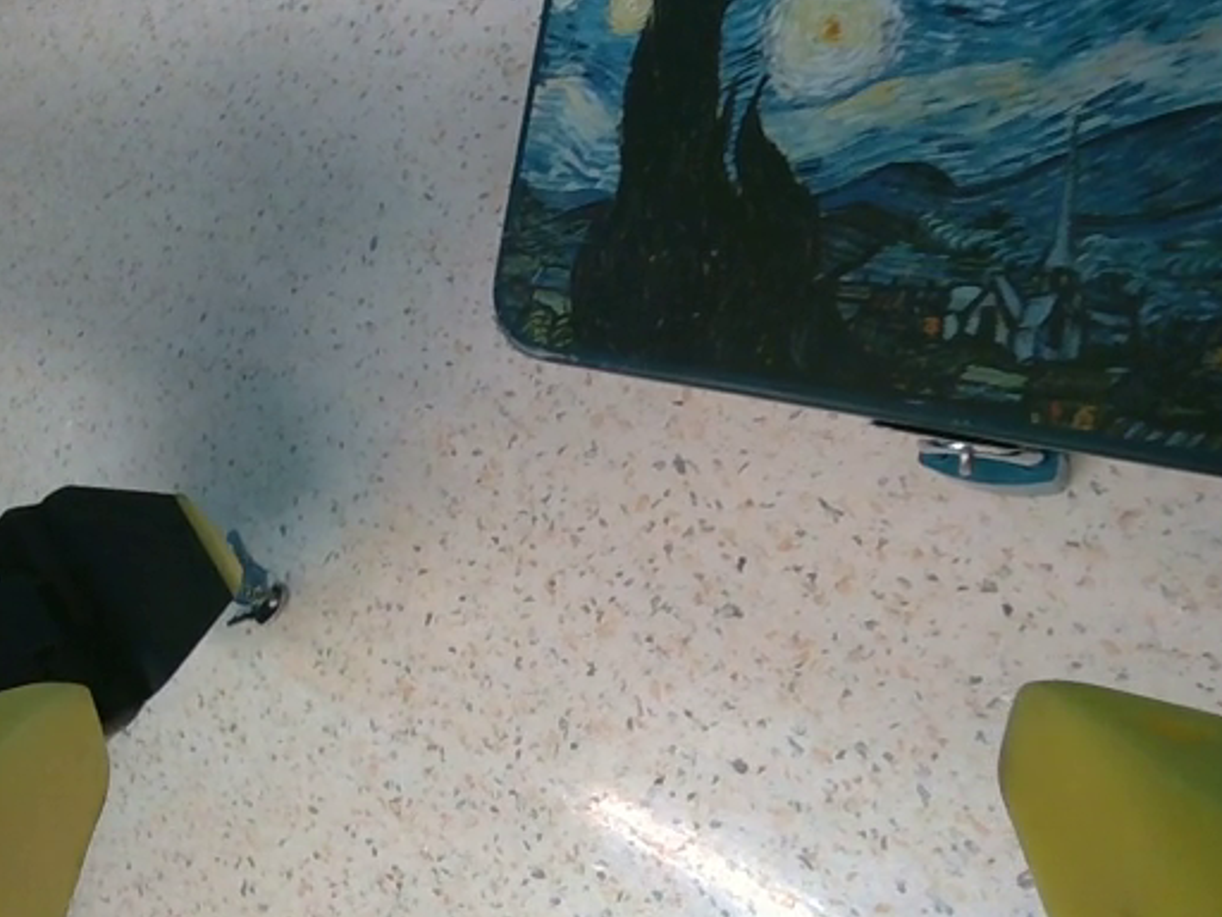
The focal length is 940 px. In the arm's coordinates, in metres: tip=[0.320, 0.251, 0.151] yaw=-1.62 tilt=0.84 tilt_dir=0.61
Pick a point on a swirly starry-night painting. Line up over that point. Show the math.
Swirly starry-night painting: at (917, 111)
Spot straight below the gripper: (910, 622)
Gap right in the image ~ 0.026 m
Gap up in the image ~ 0.082 m
Image right, in the arm's axes = (cos(yaw), sin(yaw)) = (cos(-1.62), sin(-1.62)) = (-0.049, -0.999)
Image up, in the arm's axes = (-sin(yaw), cos(yaw)) = (0.999, -0.049)
Move = gap right * image right + gap up * image up = 0.026 * (-0.049, -0.999) + 0.082 * (0.999, -0.049) = (0.081, -0.030) m
Target = tip + move = (0.320, 0.251) + (0.081, -0.030) = (0.401, 0.221) m
Distance to move = sqrt(0.081**2 + (-0.030)**2) = 0.086 m
Lined up before the move (within 0.02 m)? 0.086 >= 0.02, so no
